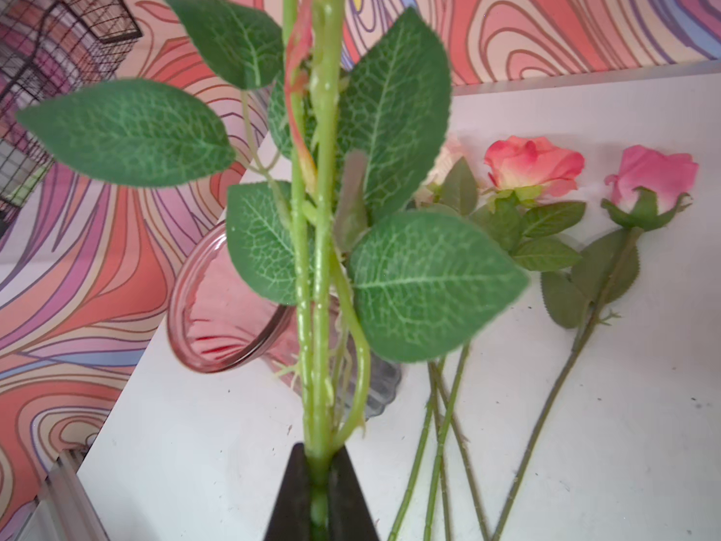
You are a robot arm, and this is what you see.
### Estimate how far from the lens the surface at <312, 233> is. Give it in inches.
~3.0 in.

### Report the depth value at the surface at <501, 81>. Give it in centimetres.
~48.8 cm.

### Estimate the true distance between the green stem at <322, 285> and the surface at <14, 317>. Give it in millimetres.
~596 mm.

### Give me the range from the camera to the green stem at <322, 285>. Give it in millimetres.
~75 mm.

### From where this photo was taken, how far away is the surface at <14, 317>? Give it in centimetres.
~40.5 cm.

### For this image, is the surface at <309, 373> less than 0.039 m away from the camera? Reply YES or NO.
NO.

